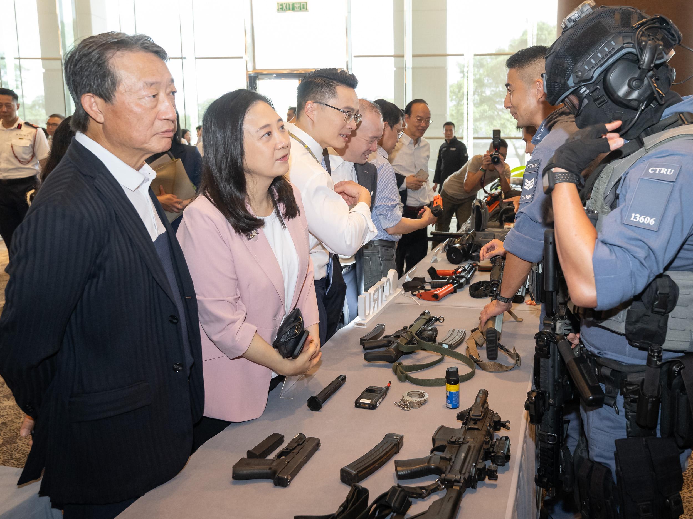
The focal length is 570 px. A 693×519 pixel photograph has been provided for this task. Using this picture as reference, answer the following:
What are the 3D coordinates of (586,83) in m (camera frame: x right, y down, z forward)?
(0.59, -0.43, 1.38)

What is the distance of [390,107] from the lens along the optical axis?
13.8ft

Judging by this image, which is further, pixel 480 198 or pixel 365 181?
pixel 480 198

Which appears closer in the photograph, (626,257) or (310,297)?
(626,257)

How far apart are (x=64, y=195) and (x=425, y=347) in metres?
1.36

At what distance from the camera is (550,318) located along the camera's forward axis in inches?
62.9

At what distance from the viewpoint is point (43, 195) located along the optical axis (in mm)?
1254

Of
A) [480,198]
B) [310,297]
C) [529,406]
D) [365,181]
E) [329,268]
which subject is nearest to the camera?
[529,406]

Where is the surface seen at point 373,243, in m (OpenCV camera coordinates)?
(0.17, -0.10, 3.52)

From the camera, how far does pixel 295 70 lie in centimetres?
989

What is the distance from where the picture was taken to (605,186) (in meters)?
1.38

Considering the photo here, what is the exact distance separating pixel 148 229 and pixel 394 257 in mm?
2252

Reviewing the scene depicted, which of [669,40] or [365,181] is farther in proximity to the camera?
[365,181]

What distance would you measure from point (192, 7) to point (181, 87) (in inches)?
56.5

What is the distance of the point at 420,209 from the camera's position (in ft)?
16.6

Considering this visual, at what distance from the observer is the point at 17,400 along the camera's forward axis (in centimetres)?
131

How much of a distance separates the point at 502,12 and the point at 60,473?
387 inches

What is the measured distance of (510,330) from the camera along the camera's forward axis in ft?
8.01

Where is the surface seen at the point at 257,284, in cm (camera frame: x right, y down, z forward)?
(-26, 7, 169)

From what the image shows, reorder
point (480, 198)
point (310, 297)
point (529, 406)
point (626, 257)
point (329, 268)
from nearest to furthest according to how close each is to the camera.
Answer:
1. point (626, 257)
2. point (529, 406)
3. point (310, 297)
4. point (329, 268)
5. point (480, 198)

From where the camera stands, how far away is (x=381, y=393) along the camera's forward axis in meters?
1.75

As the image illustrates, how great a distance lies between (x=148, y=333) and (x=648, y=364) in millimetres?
1201

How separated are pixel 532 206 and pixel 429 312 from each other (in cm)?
68
